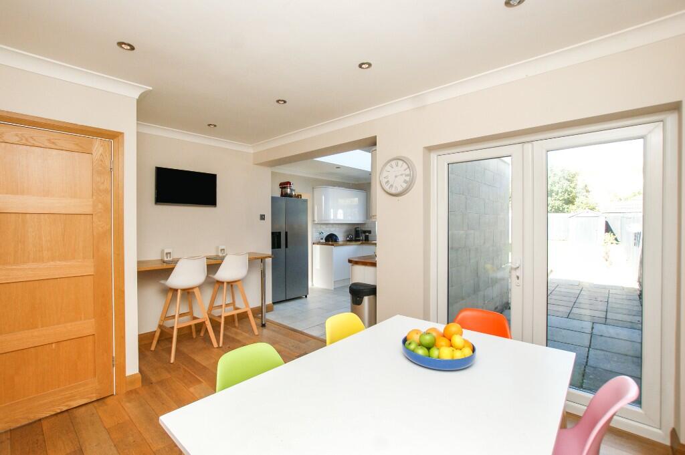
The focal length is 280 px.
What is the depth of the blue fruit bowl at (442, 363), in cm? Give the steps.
Edges: (402, 350), (475, 359)
Actual size ≈ 33.8 cm
Apparent size = √((475 - 402)² + (359 - 350)²) = 74 px
Distance from the camera = focal length × actual size / apparent size = 280 × 33.8 / 74 = 127.9 cm
